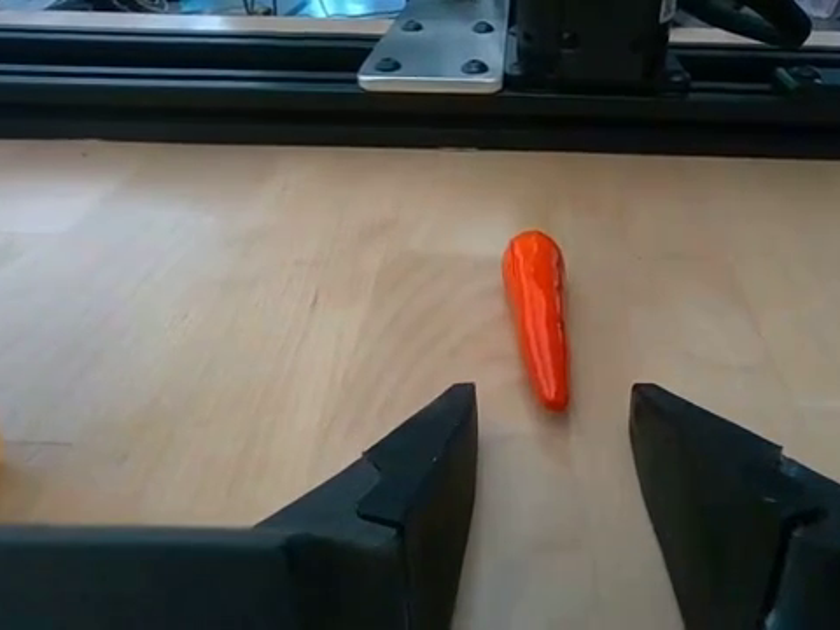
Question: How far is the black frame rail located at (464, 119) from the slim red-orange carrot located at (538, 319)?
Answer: Around 10.3 cm

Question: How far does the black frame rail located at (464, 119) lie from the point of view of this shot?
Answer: Around 19.7 cm

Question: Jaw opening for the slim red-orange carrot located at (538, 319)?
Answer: Around 1.1 cm

